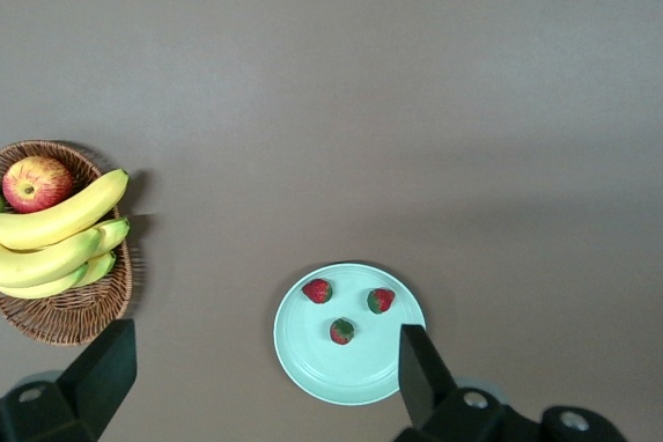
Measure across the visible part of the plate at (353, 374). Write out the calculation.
Actual size: about 19.9 cm
Edges: (317, 397), (373, 266)
Size in the image = sqrt((373 - 317)^2 + (397 - 266)^2) = 142 px
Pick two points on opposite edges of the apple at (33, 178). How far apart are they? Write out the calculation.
Actual size: about 6.4 cm
Edges: (24, 159), (48, 206)
Size in the image = sqrt((48 - 24)^2 + (206 - 159)^2) = 53 px
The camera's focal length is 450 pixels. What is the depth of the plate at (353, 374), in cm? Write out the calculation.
Distance from the camera = focal length * actual size / size in the image = 450 * 19.9 / 142 = 63.1 cm
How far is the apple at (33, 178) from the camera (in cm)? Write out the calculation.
Distance from the camera = focal length * actual size / size in the image = 450 * 6.4 / 53 = 54.3 cm
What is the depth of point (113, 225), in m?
0.55
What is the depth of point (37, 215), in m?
0.53
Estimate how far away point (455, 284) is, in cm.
59.4
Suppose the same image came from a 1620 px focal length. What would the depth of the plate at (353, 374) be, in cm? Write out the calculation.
Distance from the camera = focal length * actual size / size in the image = 1620 * 19.9 / 142 = 227.0 cm
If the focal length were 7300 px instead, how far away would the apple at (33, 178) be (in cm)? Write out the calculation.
Distance from the camera = focal length * actual size / size in the image = 7300 * 6.4 / 53 = 881.5 cm
